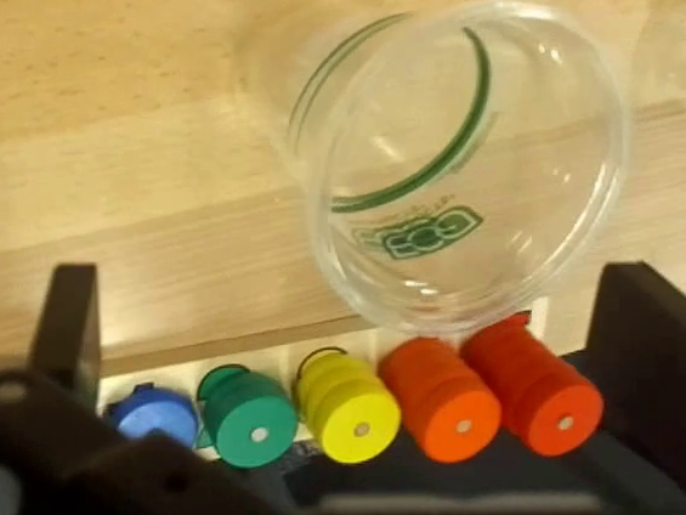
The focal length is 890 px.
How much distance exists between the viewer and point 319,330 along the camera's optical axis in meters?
0.387

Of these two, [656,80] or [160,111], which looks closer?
[160,111]

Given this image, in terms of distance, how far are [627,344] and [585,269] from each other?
0.297 meters

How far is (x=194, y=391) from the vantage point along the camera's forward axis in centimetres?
36.6

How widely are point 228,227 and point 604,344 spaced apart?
0.211 metres

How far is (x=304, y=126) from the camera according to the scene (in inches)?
9.75

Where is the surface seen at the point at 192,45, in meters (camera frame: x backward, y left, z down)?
(-0.313, 0.053, -0.075)

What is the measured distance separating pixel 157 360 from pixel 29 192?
90 millimetres

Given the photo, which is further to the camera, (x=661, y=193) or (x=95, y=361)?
(x=661, y=193)

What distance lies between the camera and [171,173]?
331 mm

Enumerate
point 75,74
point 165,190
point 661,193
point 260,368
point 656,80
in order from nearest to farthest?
1. point 75,74
2. point 165,190
3. point 260,368
4. point 656,80
5. point 661,193

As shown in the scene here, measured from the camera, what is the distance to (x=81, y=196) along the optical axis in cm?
31.9

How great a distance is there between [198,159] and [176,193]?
0.016m

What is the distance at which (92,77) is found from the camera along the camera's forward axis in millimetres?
302

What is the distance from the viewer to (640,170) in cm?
43.1

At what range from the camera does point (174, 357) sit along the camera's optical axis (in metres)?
0.361

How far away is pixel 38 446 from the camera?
9.8 centimetres

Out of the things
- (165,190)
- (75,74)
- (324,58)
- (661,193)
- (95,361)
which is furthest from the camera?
(661,193)

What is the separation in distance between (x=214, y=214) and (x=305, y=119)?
0.361 ft

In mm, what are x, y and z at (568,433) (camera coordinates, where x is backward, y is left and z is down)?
(-388, -91, 73)

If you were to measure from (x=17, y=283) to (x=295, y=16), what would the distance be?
0.470 ft

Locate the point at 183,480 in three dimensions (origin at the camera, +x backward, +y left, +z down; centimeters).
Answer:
(-8.8, 1.6, 2.2)

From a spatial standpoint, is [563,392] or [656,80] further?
[656,80]
